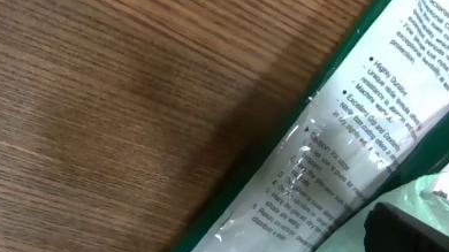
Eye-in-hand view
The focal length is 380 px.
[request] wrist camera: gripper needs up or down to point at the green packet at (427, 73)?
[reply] up
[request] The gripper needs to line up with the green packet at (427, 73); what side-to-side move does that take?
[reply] 0.094 metres right
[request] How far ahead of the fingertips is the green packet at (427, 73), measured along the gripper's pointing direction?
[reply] 0.056 metres
